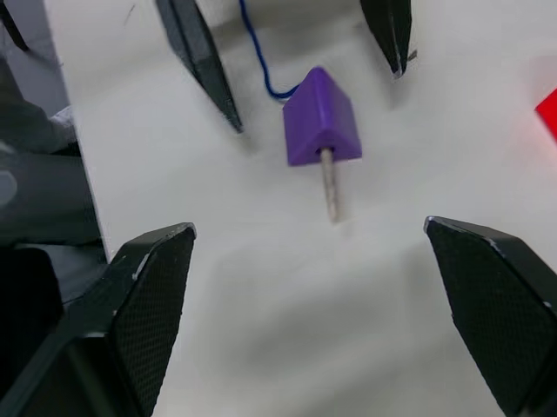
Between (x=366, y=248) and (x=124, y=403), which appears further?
(x=366, y=248)

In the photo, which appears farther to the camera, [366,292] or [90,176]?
[90,176]

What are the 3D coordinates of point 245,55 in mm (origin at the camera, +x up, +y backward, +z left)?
(77, -172, 17)

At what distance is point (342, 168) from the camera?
0.477 feet

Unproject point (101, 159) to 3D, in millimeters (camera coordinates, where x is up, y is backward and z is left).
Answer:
(22, -161, 84)

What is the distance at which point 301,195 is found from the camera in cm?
14.4

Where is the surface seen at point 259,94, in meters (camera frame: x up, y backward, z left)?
(0.054, -0.164, 0.009)

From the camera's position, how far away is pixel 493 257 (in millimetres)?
70

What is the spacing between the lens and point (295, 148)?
14.3cm

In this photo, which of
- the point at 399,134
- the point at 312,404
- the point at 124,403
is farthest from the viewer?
the point at 399,134

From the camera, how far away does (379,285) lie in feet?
0.418

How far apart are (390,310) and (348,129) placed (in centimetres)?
7.3

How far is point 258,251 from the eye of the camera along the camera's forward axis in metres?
0.137

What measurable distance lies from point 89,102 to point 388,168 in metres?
0.151

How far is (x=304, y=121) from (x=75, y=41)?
0.481 ft

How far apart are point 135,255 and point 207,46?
0.300 feet

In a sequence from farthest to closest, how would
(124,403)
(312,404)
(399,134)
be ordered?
(399,134) → (312,404) → (124,403)

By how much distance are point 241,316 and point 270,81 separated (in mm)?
110

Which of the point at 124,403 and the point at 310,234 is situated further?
the point at 310,234

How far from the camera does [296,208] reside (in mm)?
142

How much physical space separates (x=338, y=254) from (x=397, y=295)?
2.6 cm

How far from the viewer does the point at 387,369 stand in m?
0.113

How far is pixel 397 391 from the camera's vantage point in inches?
4.26
